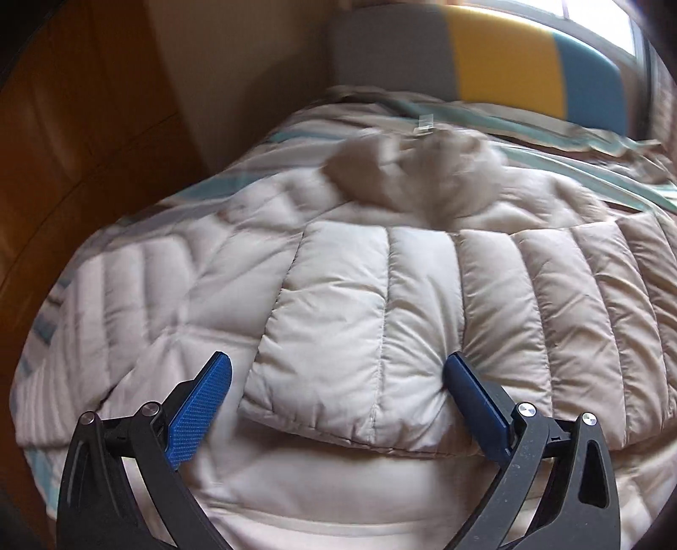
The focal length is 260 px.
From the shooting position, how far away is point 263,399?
92 millimetres

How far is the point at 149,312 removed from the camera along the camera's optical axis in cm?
15.4

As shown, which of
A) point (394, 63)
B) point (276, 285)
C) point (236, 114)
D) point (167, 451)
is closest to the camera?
point (167, 451)

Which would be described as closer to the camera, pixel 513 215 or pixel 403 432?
pixel 403 432

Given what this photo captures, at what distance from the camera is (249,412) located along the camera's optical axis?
9.3cm

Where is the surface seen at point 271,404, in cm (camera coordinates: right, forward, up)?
(-2.6, 9.1, -4.6)

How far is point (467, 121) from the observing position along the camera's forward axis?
50.8 centimetres

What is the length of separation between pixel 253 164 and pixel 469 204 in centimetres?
36.7

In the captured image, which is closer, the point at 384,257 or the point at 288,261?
the point at 384,257

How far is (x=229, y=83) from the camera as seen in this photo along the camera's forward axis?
2.901 ft

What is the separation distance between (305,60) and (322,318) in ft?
3.770

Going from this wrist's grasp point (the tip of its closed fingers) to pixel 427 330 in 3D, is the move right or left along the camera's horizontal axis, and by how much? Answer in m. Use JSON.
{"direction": "right", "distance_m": 0.038}

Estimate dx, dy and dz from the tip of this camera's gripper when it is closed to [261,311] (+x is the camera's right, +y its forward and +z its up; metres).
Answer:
(-0.045, 0.017, 0.019)

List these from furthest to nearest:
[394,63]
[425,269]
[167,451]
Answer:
[394,63], [425,269], [167,451]

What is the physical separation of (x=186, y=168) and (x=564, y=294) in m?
1.585

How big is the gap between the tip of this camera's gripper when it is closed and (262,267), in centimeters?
7.9

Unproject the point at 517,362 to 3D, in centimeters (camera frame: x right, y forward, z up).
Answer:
(7.6, 8.9, -3.4)

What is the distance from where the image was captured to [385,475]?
82mm

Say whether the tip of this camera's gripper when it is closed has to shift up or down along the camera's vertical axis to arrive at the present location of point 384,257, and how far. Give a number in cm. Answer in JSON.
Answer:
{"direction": "up", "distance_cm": 4.7}

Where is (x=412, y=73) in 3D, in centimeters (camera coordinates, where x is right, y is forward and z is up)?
(20.2, 52.7, 57.7)

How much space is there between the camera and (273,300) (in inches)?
5.97

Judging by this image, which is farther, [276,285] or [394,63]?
[394,63]

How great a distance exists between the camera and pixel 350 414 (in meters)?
0.087

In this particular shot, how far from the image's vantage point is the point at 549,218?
15.0 centimetres

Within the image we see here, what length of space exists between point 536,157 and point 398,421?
485 millimetres

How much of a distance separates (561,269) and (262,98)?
1282 mm

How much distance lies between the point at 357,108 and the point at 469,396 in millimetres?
644
